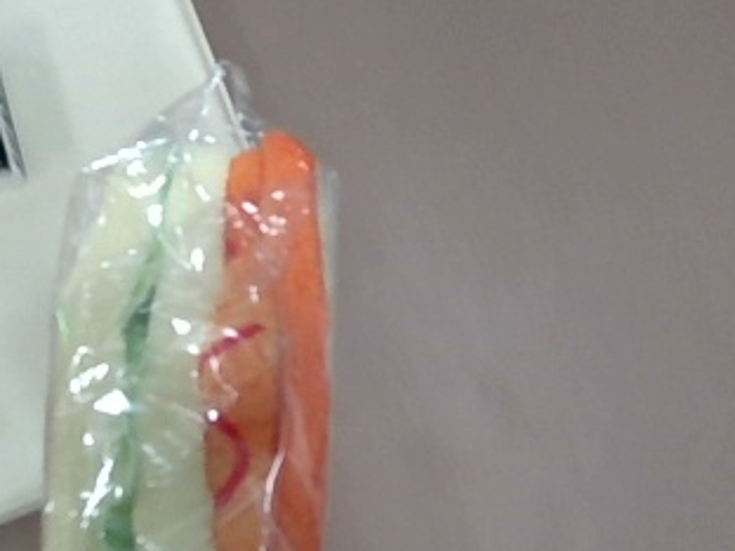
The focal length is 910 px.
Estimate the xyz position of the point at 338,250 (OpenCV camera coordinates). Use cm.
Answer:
(-1.7, -1.3, 49.4)

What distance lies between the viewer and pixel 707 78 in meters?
0.509

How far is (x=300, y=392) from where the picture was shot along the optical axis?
133 mm

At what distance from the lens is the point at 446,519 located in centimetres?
48.9

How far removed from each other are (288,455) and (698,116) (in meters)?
0.433

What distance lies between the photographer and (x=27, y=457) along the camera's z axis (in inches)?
18.84

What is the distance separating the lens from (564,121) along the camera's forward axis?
50.4 centimetres

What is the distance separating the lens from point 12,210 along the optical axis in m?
0.485

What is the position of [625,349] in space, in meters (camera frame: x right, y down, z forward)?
(0.134, 0.040, 0.499)

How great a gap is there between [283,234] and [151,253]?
0.067ft

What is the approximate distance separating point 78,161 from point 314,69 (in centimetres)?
13.6

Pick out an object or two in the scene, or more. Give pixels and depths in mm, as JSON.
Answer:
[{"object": "sandwich", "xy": [177, 514], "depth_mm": 118}]

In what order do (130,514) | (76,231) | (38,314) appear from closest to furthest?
(130,514) → (76,231) → (38,314)

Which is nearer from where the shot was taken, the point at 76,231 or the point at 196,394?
the point at 196,394

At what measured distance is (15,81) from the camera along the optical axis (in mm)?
489

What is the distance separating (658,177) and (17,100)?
1.130ft

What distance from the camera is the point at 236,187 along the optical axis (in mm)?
143

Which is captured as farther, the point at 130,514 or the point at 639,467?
the point at 639,467
